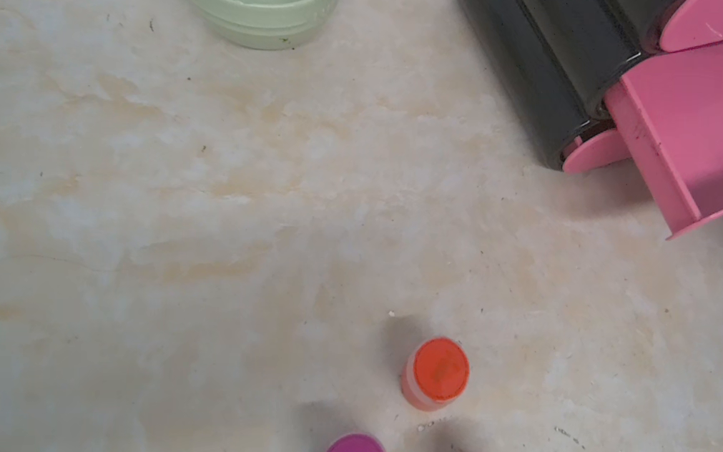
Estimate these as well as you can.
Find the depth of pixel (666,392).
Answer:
~288 millimetres.
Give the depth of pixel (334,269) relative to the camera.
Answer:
~299 millimetres.
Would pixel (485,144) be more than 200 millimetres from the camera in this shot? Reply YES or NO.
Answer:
YES.
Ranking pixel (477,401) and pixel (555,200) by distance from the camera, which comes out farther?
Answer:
Pixel (555,200).
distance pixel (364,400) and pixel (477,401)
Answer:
~65 millimetres.
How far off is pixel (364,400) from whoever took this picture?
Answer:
~272 millimetres.
